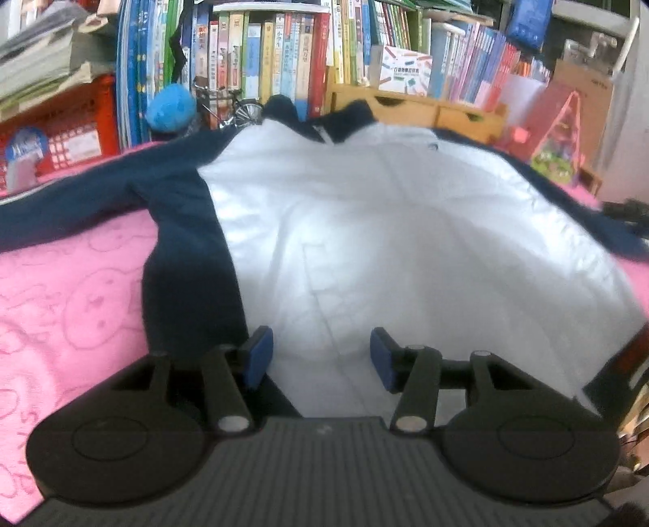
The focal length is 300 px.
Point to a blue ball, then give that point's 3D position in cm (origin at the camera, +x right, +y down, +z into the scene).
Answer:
[170,107], at (-21.7, -21.9, 34.5)

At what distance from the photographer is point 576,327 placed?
0.172 meters

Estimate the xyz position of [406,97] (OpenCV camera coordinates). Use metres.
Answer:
(0.159, -0.323, 0.512)

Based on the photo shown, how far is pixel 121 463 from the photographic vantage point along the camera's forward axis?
4.0cm

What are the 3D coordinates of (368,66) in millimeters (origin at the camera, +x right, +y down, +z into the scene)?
(87, -393, 509)

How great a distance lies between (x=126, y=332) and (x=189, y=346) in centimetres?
5.9

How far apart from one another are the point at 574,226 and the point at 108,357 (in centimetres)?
46.3

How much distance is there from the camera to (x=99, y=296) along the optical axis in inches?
6.67

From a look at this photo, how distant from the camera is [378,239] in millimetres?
229

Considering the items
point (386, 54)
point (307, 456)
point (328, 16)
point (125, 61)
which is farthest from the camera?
point (386, 54)

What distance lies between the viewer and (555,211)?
0.292 metres

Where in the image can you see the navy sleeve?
[80,190]

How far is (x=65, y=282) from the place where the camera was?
0.172m

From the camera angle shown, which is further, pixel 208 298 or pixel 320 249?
pixel 320 249

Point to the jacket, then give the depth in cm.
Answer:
[365, 227], 23.8 cm

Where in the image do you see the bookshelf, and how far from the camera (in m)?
(263,61), 0.430 m

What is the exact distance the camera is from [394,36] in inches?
19.05

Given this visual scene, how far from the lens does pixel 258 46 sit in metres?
0.408

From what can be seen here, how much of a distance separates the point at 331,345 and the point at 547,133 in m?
0.655

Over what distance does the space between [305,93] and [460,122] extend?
354 mm

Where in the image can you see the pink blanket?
(61,304)

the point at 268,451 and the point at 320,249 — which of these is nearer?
the point at 268,451
